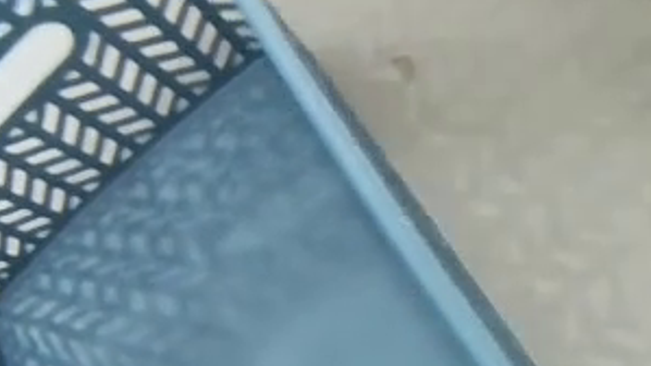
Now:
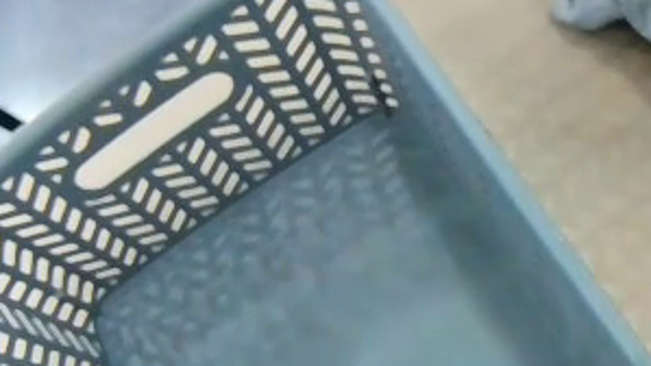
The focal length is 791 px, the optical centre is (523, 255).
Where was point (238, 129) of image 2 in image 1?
[95, 87]
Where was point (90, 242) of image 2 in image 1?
out of view
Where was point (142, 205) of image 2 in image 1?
[7, 189]
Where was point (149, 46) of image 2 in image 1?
out of view
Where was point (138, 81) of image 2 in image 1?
out of view
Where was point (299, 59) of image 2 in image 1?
out of view
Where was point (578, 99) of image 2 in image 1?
[523, 8]
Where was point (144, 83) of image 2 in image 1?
out of view
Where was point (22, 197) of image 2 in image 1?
out of view
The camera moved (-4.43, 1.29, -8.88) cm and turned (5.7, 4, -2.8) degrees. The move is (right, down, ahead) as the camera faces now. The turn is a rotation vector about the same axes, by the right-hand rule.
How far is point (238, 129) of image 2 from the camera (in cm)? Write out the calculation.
Same point in image 1: (95, 87)
Lens distortion: too large to triangulate
Depth by eye: about 34.6 cm
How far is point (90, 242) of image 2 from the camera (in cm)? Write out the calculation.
Same point in image 1: out of view, so can't triangulate
Depth by eye: about 34.2 cm
